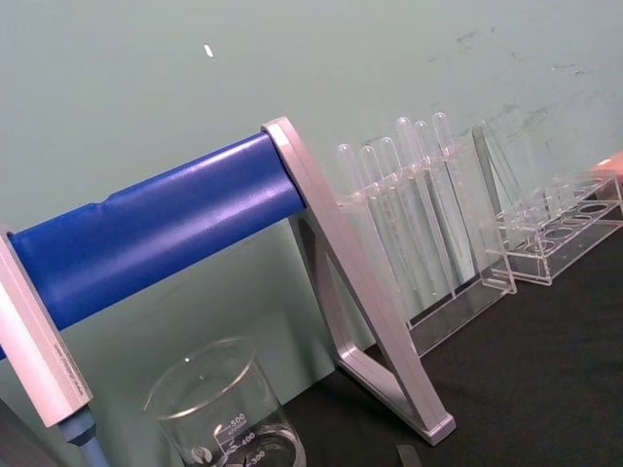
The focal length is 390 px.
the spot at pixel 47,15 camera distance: 0.385 m
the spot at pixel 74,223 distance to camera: 0.254 m
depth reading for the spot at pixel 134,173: 0.421 m
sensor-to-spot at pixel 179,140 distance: 0.436 m
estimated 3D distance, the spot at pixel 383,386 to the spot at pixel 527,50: 0.579 m
